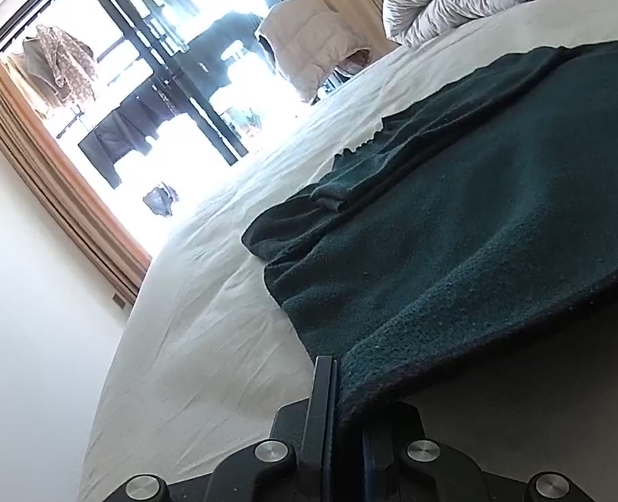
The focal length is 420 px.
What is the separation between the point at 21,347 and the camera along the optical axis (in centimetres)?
120.4

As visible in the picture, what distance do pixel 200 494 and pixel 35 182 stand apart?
2467 mm

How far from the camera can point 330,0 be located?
2.166m

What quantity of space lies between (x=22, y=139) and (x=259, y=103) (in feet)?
6.025

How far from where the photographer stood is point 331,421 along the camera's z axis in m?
0.094

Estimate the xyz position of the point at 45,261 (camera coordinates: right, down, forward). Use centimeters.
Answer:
(-125.3, 4.0, 170.5)

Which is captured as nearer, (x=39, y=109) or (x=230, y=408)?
(x=230, y=408)

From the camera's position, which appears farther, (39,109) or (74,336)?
(39,109)

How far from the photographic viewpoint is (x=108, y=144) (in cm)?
332.6

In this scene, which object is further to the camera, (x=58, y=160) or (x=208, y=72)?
(x=208, y=72)

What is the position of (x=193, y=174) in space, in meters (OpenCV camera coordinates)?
(-1.019, -0.672, 3.550)

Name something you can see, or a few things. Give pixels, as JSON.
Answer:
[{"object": "large black-framed window", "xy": [141, 49]}]

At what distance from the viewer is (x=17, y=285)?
139.0 centimetres

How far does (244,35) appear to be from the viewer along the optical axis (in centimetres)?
284.2

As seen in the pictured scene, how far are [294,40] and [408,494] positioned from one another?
232.2cm

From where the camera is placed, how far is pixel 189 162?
3.513 metres

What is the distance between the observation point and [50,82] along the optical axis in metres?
2.357

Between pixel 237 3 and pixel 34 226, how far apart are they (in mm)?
2069
